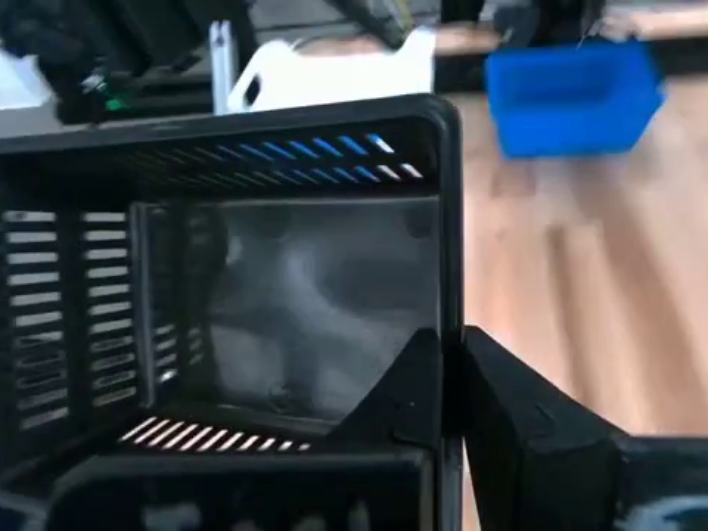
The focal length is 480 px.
Question: How far does pixel <661, 487> lie from the point of view of this shot?
Answer: 33 mm

Question: Camera-to-pixel <140, 422> range?
Answer: 204 mm

Question: Work out how far pixel <15, 375> is from the camera's viewpoint.
Answer: 175 mm

Question: I need to know which of pixel <115, 366> and pixel <416, 55> is farther from the camera.
Answer: pixel <416, 55>

Question: Report the depth value at pixel <291, 167>.
Answer: 147 mm

